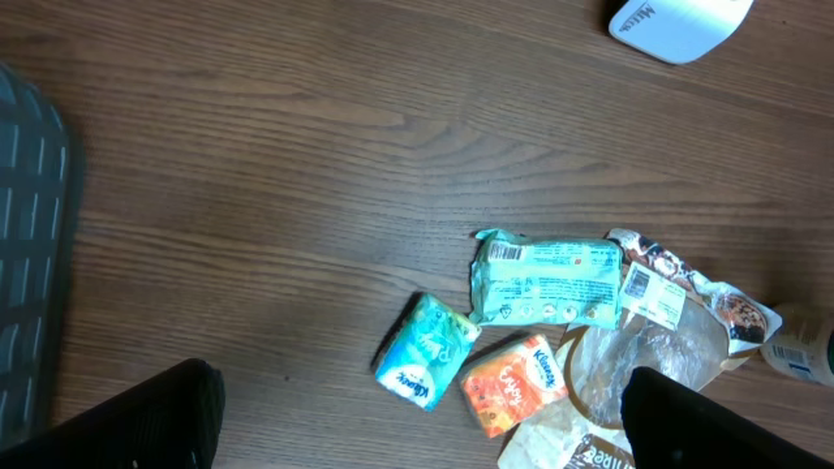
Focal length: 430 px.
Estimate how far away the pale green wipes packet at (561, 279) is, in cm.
33.4
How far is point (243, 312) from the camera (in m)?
0.316
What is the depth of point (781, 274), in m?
0.401
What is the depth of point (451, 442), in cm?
34.1
